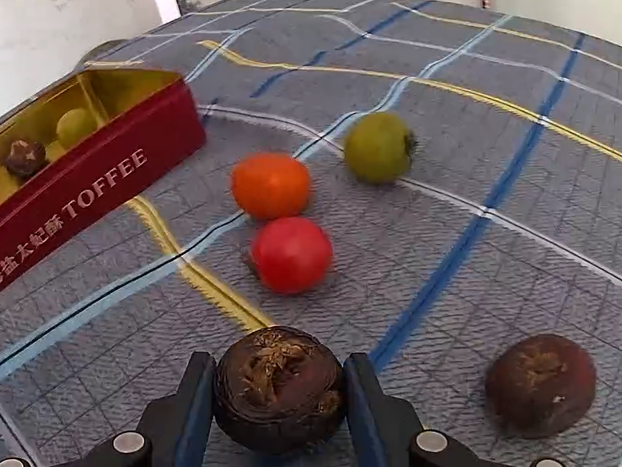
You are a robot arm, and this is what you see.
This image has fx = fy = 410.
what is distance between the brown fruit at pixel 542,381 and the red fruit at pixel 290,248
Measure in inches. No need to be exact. Approx. 4 inches
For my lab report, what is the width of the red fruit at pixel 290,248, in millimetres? Approx. 30 millimetres
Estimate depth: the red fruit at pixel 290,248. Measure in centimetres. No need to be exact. Approx. 15 centimetres
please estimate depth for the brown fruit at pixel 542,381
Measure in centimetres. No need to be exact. Approx. 10 centimetres
